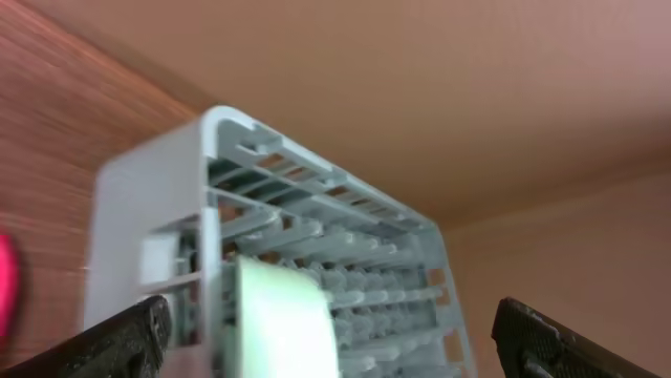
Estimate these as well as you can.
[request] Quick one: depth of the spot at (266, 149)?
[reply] The spot at (266, 149) sits about 24.6 cm away.
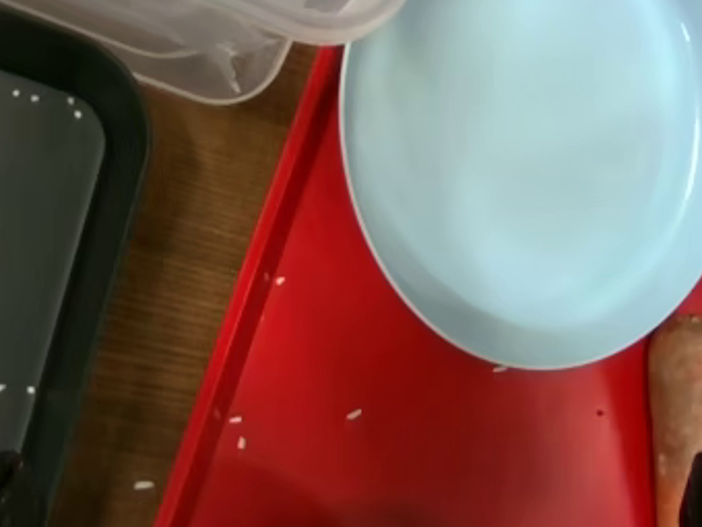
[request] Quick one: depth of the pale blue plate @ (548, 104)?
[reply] The pale blue plate @ (548, 104) sits about 26.3 cm away.
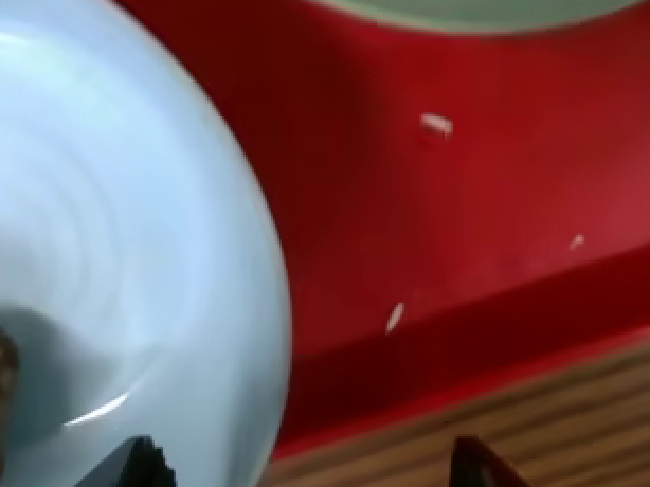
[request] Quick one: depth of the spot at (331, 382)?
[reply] The spot at (331, 382) sits about 14.8 cm away.
